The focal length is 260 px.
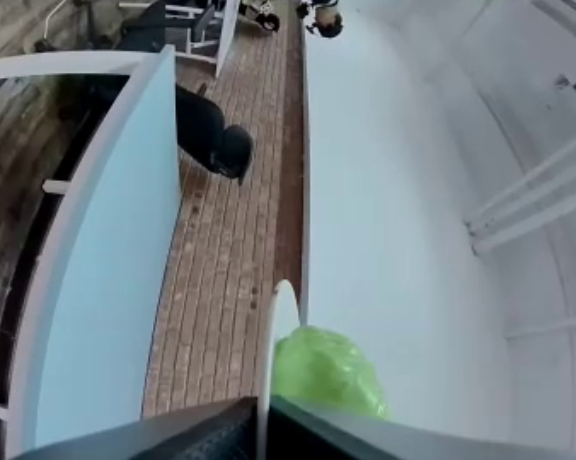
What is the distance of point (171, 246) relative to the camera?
1.12m

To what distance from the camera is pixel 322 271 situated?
1180mm

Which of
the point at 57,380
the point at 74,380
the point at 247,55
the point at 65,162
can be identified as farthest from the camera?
the point at 247,55

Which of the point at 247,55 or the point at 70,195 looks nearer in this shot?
the point at 70,195

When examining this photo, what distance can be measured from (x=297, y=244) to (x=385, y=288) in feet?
1.68

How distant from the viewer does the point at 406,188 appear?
167.9cm

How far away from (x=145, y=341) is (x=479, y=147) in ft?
9.47

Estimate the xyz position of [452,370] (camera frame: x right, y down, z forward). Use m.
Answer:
(0.940, 0.741, 1.181)

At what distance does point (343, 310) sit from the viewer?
112.3 centimetres

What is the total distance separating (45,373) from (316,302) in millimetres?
994

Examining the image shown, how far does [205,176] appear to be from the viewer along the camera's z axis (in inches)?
53.33

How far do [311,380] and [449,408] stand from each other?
156.2 centimetres

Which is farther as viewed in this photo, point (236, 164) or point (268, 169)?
point (268, 169)

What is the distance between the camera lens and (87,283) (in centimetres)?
37.0

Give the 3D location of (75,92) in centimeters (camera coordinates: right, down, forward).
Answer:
(-111.7, -80.5, 108.2)

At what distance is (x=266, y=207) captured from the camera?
55.01 inches

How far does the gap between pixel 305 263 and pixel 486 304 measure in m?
1.35

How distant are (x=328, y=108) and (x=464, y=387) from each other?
198.2 centimetres

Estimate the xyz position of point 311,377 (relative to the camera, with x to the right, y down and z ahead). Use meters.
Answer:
(0.012, 0.068, 0.107)

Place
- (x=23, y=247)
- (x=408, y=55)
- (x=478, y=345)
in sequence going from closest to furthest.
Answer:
(x=23, y=247)
(x=478, y=345)
(x=408, y=55)

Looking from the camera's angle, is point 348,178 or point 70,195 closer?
point 70,195

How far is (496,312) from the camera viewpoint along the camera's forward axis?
1.51 metres

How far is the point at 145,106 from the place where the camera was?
0.54 metres
